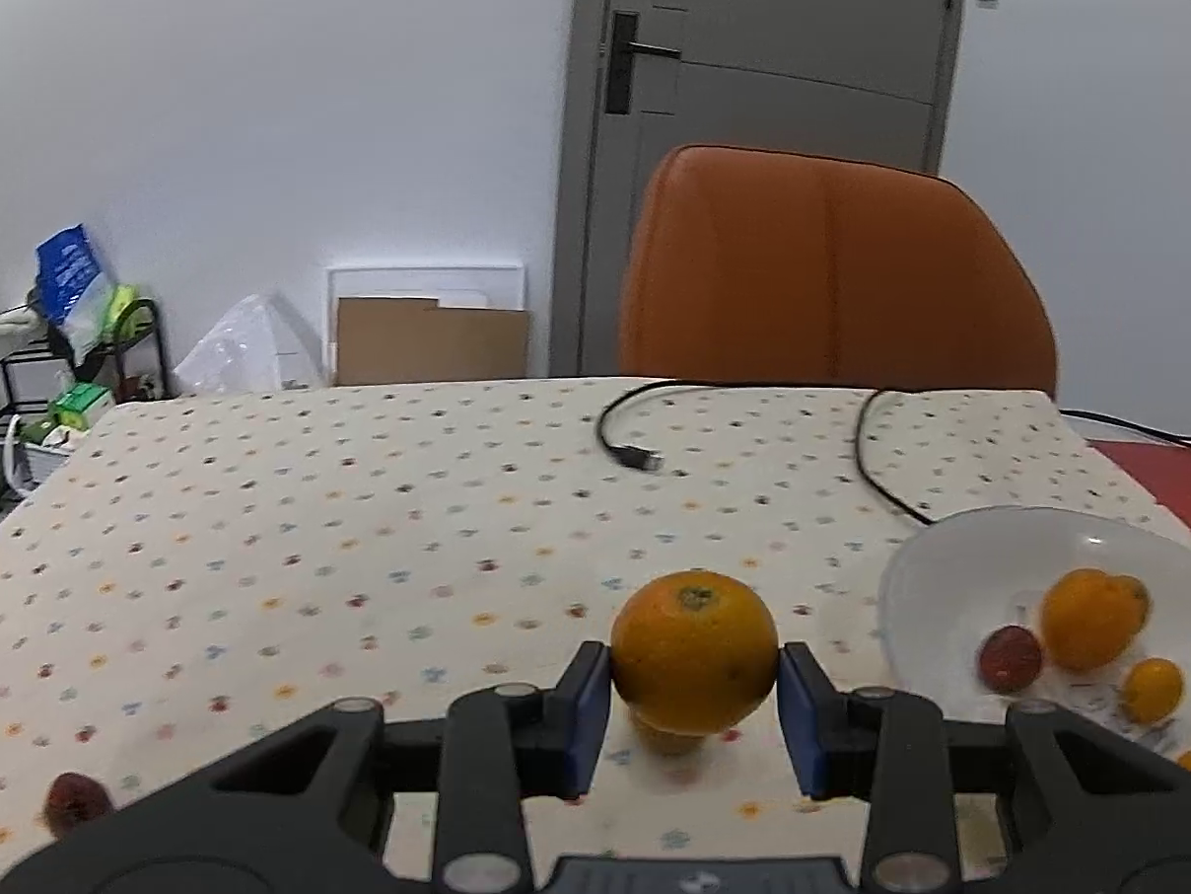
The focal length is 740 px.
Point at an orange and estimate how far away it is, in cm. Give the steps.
Position in the image: (692, 638)
Edges: (694, 570), (694, 736)
Size in the image = 736 - 570 = 166 px
Real size ≈ 3.4 cm
Depth = focal length × real size / size in the image = 740 × 3.4 / 166 = 15.2 cm
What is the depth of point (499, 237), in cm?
153.2
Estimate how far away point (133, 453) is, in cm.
34.1
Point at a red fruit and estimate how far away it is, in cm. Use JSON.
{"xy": [1010, 661], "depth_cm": 24.6}
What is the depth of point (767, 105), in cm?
147.1
